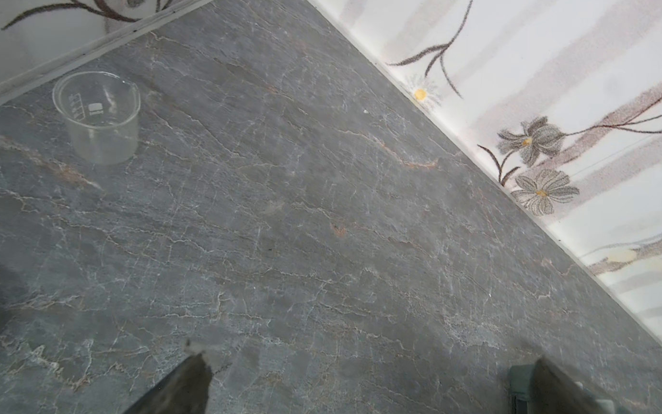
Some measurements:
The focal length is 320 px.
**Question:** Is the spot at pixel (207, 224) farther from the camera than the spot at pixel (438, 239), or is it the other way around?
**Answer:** the spot at pixel (438, 239)

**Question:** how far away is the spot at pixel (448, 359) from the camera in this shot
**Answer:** 0.367m

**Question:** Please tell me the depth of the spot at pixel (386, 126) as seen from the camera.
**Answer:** 0.458m

